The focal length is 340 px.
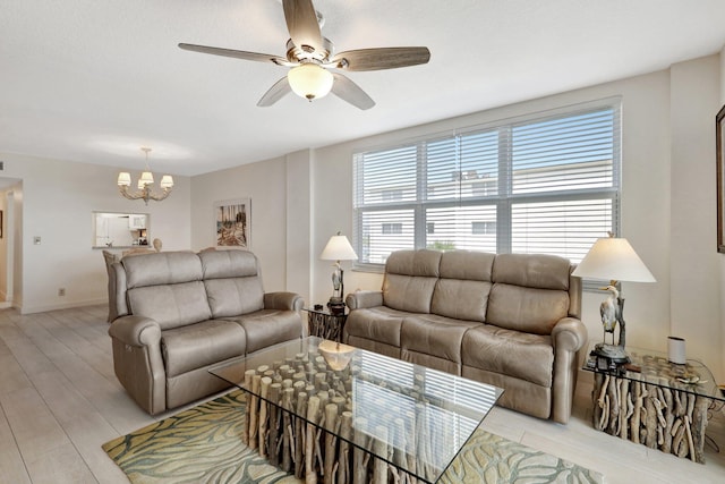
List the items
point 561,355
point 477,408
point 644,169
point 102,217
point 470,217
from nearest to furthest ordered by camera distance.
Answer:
1. point 477,408
2. point 561,355
3. point 644,169
4. point 470,217
5. point 102,217

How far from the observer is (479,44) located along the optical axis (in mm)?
2264

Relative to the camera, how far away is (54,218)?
5.50 meters

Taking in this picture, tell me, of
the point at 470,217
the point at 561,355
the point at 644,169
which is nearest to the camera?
the point at 561,355

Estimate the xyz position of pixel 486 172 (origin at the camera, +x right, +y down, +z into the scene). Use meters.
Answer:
(1.29, -0.72, 3.49)

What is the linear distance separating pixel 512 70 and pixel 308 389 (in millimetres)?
2726

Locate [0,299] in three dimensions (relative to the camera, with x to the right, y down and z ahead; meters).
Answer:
(-6.95, 1.11, 6.45)

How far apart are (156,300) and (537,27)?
3455 mm

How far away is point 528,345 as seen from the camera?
2402mm

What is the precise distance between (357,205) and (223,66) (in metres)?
2.37

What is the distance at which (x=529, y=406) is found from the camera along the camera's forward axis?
7.70 ft

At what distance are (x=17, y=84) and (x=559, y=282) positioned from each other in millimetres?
4791

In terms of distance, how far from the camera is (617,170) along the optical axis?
2.82m

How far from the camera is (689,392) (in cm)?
188

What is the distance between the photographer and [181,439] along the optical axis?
83.1 inches

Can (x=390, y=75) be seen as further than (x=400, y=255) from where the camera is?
No

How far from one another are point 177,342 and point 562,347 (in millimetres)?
2715

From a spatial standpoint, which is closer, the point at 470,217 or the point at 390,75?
the point at 390,75

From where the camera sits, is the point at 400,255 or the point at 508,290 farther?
the point at 400,255

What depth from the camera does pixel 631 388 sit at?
83.1 inches

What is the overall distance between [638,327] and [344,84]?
2.93m

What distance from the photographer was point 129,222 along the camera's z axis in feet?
21.0

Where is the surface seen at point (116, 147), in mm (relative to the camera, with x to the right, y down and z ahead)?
(-3546, -1353, 4832)
